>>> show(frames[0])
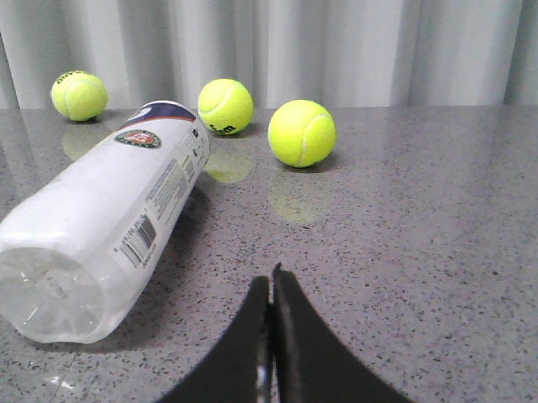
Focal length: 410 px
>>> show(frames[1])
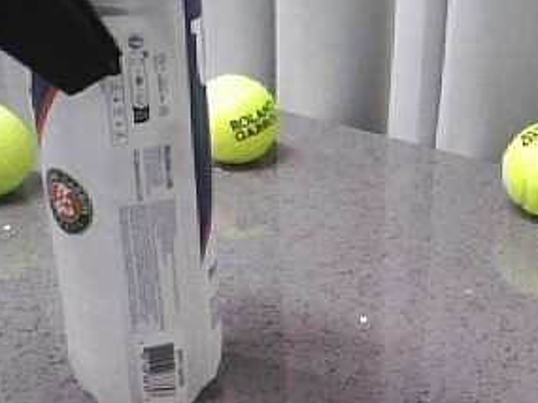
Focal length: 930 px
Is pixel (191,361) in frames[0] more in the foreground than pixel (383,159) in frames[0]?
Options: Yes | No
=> Yes
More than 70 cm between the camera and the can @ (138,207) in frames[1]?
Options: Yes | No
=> No
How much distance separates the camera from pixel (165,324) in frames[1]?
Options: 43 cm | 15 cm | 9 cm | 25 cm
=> 43 cm
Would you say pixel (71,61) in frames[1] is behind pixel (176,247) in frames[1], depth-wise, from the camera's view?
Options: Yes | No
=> No
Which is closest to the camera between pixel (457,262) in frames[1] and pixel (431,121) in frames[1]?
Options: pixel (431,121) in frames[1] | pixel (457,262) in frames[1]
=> pixel (457,262) in frames[1]
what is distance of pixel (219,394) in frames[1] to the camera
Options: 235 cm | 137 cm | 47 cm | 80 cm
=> 47 cm
